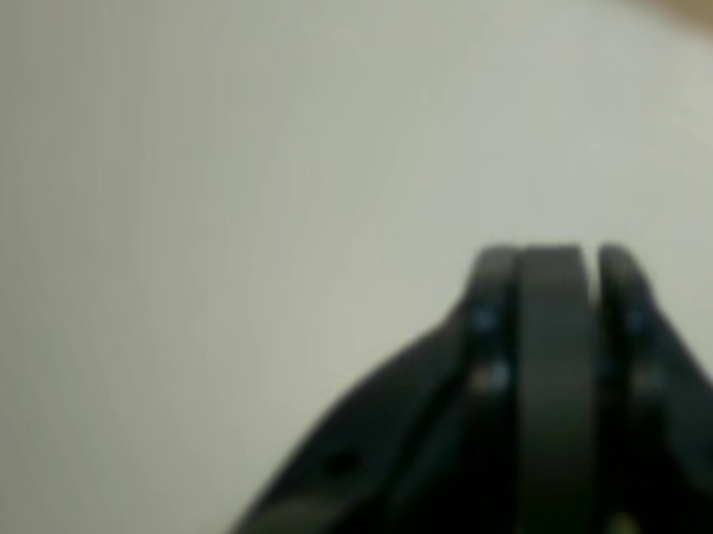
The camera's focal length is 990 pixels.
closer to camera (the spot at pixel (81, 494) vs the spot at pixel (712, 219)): The spot at pixel (712, 219)
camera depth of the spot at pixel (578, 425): 9.3 cm
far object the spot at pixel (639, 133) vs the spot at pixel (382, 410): The spot at pixel (639, 133)
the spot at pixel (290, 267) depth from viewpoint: 19.8 cm
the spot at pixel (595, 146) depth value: 17.4 cm
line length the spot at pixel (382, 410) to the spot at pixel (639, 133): 9.8 cm
